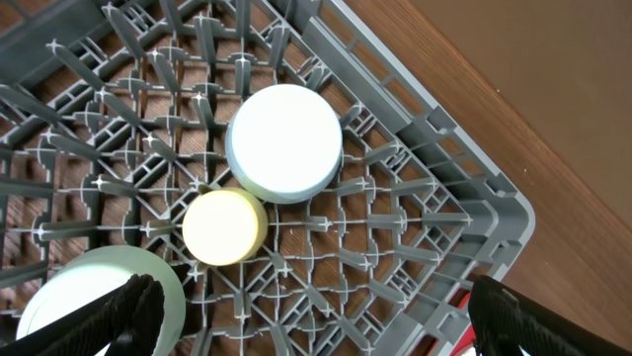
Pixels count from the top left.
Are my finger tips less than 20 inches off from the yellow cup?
Yes
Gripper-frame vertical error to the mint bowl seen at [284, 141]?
0.9 inches down
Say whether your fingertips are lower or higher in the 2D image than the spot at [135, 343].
Higher
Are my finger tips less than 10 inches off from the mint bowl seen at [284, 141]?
Yes
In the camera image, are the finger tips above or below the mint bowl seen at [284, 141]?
Below
